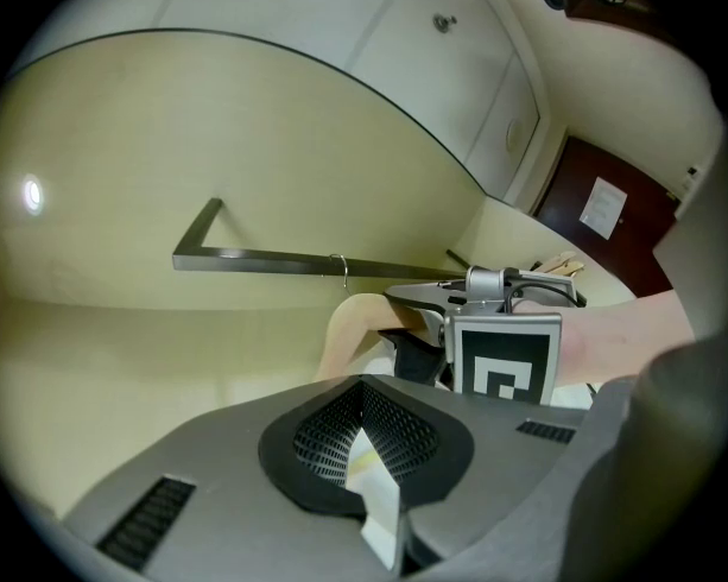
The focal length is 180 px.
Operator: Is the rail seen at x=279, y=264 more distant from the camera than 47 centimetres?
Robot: No.
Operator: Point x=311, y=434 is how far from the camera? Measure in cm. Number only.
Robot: 6.1
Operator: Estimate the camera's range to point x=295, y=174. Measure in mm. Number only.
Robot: 306
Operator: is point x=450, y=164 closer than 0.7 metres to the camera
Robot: Yes.
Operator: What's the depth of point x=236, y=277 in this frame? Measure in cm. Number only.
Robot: 37.9
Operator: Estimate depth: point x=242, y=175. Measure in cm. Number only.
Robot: 26.0
